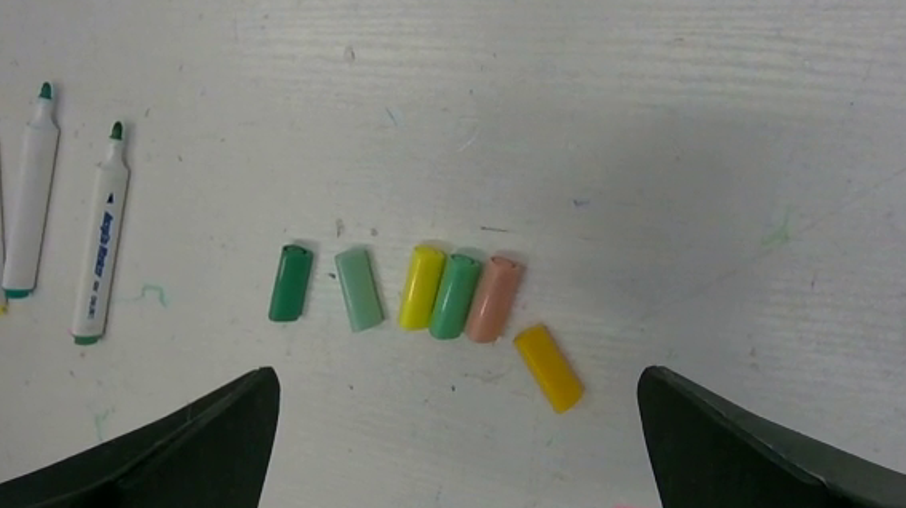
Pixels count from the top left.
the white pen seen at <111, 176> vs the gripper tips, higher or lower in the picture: Higher.
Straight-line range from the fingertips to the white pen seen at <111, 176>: 203 millimeters.
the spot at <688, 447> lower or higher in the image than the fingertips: Lower.
